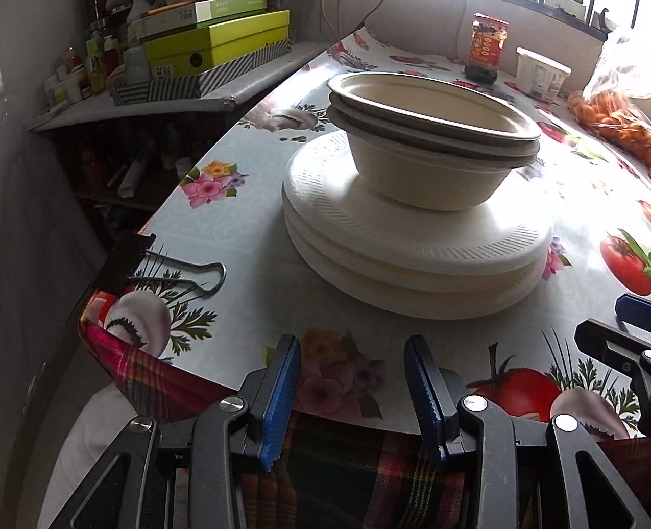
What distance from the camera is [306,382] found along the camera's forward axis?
5.19 inches

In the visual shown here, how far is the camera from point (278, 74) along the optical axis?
471 mm

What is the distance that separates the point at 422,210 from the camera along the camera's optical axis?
173 mm

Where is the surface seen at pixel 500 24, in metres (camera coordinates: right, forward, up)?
(0.297, 0.364, 0.425)

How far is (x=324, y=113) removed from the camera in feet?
1.029

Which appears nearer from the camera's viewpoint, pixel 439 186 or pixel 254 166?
pixel 439 186

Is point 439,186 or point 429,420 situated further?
point 439,186

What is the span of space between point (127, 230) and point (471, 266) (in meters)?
0.948

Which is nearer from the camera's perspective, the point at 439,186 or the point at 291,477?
the point at 291,477

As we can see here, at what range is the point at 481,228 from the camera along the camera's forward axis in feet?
0.536

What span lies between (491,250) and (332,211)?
82mm

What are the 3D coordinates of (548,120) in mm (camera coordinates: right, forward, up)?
(347, 363, 230)

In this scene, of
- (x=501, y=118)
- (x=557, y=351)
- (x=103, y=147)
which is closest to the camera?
(x=557, y=351)

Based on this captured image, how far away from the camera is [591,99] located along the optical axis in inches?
13.87

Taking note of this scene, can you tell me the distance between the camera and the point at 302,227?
15.8 centimetres

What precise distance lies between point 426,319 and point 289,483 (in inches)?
3.99

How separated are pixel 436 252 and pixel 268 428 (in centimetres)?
10.0

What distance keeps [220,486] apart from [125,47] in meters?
0.931

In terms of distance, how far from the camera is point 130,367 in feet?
0.451

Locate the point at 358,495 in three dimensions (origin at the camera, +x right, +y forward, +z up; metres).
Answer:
(0.011, 0.100, -0.093)

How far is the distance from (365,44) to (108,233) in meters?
0.921

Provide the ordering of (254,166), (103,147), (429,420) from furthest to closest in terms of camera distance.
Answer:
(103,147), (254,166), (429,420)

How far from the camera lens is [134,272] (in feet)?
0.576
